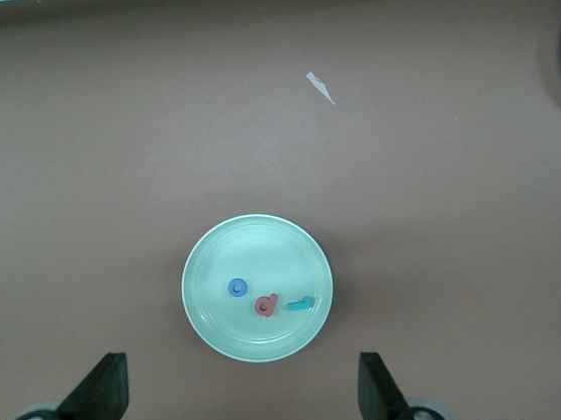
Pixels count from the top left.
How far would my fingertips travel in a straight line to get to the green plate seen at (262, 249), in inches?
14.3 in.
